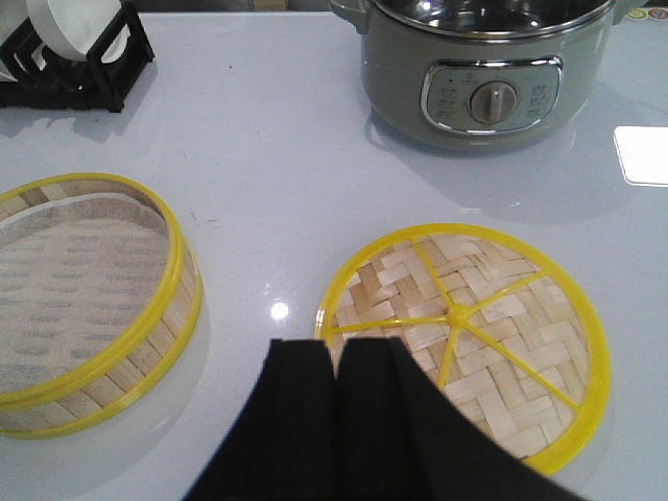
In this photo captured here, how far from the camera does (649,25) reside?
0.664m

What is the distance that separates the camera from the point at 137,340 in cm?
37.0

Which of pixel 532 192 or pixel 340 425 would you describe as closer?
pixel 340 425

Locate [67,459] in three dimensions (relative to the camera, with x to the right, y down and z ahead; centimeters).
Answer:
(-19.3, 16.2, 38.0)

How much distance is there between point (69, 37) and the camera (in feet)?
1.881

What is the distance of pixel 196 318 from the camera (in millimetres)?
439

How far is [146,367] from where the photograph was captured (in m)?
0.393

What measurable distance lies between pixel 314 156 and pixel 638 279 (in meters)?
0.328

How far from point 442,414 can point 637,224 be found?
46.8 centimetres

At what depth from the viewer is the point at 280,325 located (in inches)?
17.14

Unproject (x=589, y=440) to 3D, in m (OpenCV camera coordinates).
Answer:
(0.180, 0.141, 0.360)

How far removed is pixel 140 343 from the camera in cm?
37.5

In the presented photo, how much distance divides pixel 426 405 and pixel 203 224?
0.449 m

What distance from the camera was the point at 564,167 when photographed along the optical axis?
0.523m

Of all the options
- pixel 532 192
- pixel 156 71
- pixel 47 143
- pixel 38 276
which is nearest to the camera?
pixel 38 276

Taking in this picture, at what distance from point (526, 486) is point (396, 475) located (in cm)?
1.8

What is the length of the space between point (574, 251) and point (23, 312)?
0.473 metres

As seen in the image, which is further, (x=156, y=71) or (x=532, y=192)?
(x=156, y=71)

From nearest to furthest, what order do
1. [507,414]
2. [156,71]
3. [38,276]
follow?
[507,414], [38,276], [156,71]

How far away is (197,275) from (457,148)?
0.922 feet

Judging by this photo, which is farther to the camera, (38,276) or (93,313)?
(38,276)

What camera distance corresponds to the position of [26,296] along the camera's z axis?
436mm

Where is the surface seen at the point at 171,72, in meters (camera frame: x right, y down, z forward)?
(-0.209, -0.218, 0.680)
